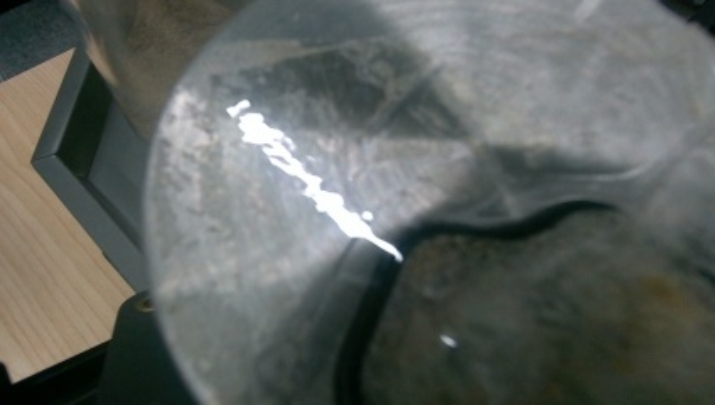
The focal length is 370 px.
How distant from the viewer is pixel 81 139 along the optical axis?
0.163 metres

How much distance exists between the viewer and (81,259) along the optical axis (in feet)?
0.863

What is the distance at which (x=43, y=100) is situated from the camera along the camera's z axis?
1.058 feet

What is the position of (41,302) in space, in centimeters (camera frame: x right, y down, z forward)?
(-21.4, 6.8, 24.8)

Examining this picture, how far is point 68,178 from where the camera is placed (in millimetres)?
153

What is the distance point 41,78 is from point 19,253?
0.568ft

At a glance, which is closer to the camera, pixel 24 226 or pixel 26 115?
pixel 24 226

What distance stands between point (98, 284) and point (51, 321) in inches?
1.33

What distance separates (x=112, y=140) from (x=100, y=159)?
0.035 feet

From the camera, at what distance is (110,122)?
176 mm

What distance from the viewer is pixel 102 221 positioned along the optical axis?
0.152m

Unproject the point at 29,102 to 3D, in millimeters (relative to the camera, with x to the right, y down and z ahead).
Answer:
(-288, -89, 321)

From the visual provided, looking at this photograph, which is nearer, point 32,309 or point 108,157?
point 108,157

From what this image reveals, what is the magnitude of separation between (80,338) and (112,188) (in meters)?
0.143

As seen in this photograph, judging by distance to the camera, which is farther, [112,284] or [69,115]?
[112,284]

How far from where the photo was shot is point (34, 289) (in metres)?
0.251

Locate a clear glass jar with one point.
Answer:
[473,194]

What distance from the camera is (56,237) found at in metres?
0.269
